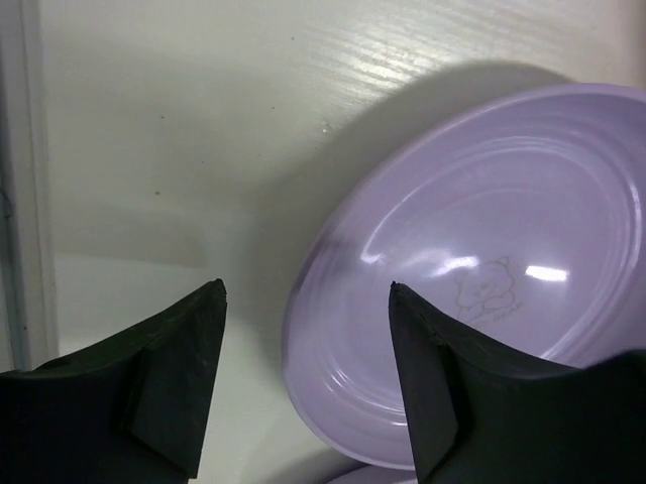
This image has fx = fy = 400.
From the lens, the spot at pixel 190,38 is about 12 centimetres away.
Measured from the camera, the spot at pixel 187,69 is 12 centimetres away.
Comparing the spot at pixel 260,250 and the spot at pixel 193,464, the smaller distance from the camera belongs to the spot at pixel 193,464.
